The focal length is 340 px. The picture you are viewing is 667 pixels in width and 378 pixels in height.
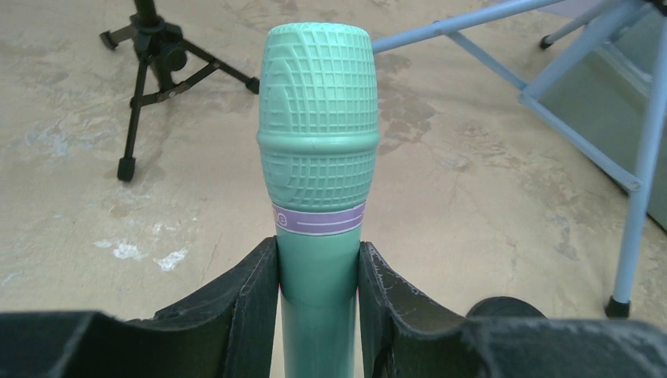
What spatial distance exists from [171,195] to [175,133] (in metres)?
0.067

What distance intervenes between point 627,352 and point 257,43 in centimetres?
44.3

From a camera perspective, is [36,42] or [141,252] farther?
[36,42]

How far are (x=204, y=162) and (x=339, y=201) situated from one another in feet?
0.801

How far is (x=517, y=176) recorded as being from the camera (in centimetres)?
42.9

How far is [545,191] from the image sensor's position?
1.408ft

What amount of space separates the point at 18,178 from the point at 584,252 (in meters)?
0.581

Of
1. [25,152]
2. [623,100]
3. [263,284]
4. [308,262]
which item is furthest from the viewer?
[623,100]

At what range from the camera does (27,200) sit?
27.3 cm

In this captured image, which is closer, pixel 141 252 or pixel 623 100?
pixel 141 252

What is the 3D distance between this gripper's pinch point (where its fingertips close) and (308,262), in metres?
0.020

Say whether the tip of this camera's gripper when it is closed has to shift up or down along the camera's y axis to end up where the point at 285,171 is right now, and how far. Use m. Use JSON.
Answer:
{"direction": "up", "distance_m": 0.031}

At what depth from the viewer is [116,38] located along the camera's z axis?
0.331m

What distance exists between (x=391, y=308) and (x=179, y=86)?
1.074 feet

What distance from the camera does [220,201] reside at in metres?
0.314

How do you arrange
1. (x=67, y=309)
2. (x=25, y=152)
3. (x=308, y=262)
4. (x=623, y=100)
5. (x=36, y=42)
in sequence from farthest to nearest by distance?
(x=623, y=100) → (x=36, y=42) → (x=25, y=152) → (x=67, y=309) → (x=308, y=262)

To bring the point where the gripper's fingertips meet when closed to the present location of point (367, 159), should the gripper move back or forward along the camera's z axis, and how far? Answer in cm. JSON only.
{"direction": "back", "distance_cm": 2.6}

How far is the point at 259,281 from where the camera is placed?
0.097 metres

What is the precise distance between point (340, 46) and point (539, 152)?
0.444m

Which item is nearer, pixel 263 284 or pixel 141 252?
pixel 263 284

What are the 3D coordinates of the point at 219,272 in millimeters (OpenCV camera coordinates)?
(-101, 70, 288)

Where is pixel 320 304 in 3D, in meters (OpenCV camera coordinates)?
(-0.007, 0.045, 0.134)

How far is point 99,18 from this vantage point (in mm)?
367

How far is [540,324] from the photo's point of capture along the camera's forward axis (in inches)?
1.30

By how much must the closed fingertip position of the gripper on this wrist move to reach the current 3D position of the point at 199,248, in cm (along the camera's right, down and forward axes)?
(-11.2, 2.5, 14.4)

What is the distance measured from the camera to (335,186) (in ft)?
0.389

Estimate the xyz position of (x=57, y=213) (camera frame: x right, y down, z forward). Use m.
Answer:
(-0.229, 0.018, 0.274)
